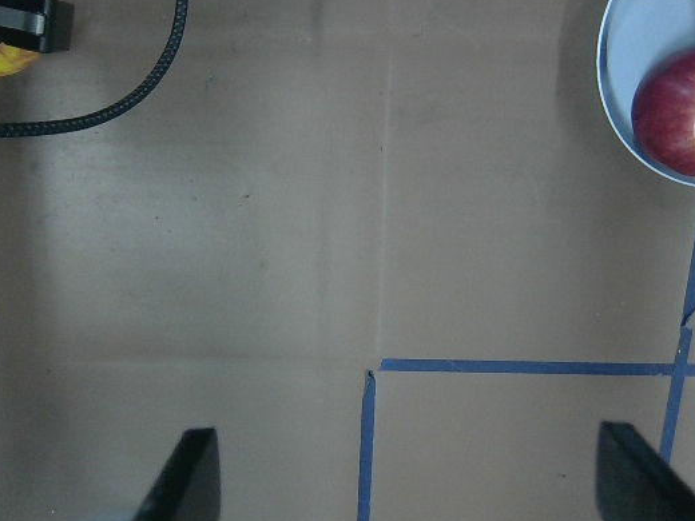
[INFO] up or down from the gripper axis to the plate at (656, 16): Up.
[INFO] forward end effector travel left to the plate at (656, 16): 26.4cm.
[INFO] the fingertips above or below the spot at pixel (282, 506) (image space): Above.
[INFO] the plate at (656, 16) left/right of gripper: Right.
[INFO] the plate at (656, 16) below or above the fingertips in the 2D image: Above.
